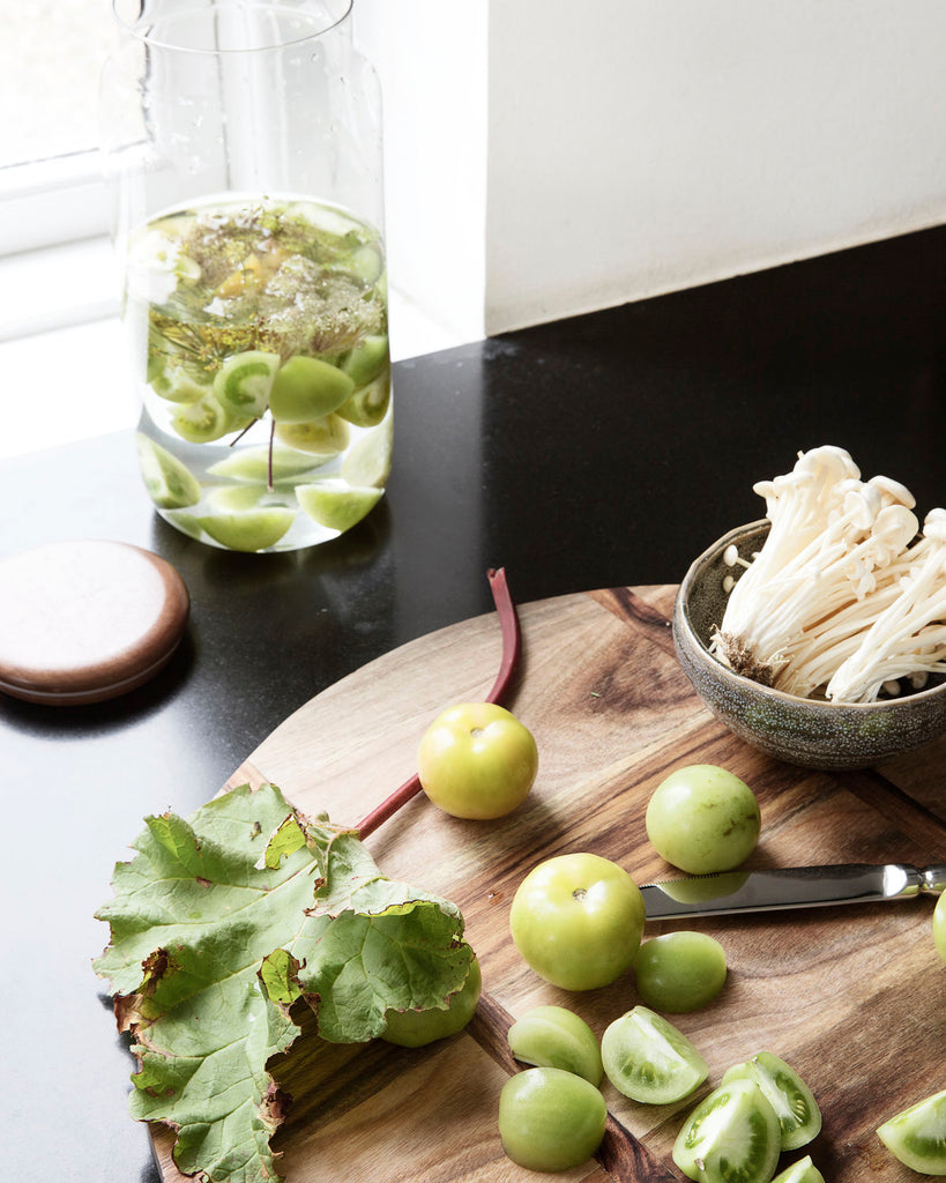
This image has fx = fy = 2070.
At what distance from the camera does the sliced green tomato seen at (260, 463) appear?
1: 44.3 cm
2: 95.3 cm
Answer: 2
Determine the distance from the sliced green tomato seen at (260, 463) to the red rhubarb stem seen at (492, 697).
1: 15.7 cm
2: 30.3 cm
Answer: 1
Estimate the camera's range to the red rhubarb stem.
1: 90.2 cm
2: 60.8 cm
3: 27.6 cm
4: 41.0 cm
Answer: 1
